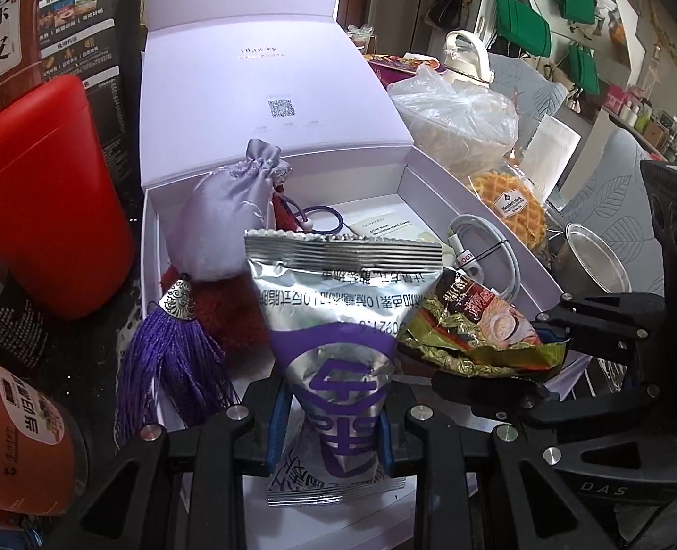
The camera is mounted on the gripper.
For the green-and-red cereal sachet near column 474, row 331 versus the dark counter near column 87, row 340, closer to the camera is the green-and-red cereal sachet.
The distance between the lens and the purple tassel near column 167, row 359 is 3.6 inches.
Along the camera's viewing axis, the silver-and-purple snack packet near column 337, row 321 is 3.2 inches out.
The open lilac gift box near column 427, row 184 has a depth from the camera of 9.2 inches.
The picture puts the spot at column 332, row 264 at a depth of 3.4 inches.
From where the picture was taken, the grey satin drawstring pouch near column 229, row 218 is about 4.2 inches away.
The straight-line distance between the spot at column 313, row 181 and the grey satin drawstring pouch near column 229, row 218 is 4.8 inches.
